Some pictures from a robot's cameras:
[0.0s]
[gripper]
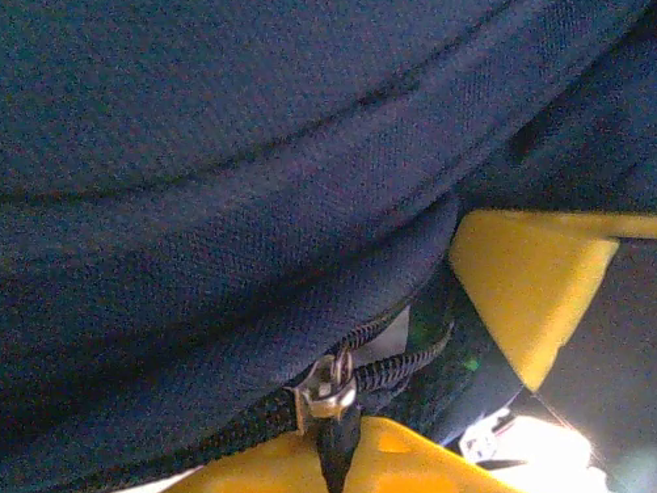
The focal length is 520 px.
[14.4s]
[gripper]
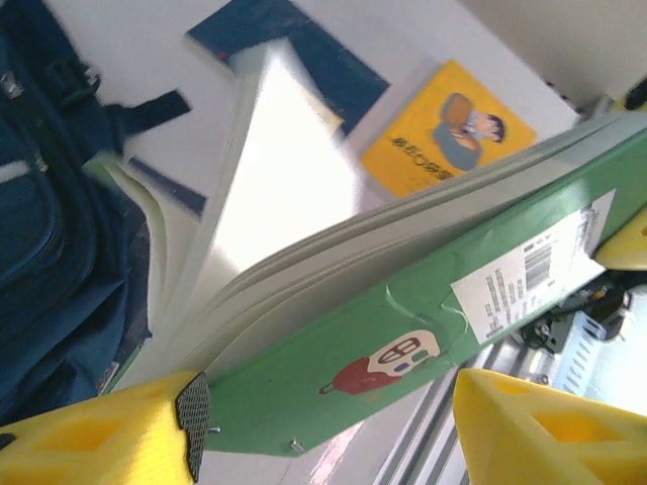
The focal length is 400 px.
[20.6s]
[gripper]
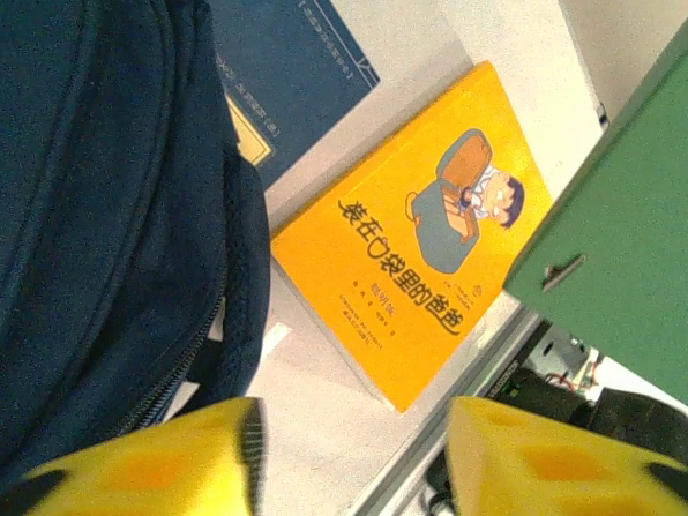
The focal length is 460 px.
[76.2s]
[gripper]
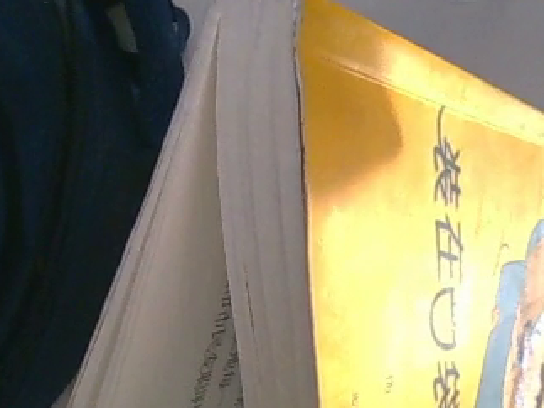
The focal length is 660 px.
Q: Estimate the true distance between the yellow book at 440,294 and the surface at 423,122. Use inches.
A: 1.3
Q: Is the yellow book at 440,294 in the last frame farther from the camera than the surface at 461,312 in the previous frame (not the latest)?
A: No
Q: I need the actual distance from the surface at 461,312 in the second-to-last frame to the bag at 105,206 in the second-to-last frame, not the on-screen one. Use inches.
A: 9.2
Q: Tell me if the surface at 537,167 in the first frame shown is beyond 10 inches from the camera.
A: No
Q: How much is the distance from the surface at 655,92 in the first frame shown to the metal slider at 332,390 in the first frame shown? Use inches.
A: 3.5
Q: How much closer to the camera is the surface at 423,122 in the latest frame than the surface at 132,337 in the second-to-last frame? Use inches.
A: 4.1
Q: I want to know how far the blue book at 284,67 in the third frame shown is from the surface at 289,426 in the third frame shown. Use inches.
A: 8.4
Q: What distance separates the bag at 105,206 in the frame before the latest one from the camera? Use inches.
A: 7.8
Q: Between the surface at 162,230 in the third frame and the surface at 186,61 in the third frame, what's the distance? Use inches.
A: 3.2
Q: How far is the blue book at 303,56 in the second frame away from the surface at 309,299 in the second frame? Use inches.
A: 15.6
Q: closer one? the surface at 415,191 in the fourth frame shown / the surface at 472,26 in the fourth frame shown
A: surface at 415,191 in the fourth frame shown
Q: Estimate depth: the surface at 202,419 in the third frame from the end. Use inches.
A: 3.6
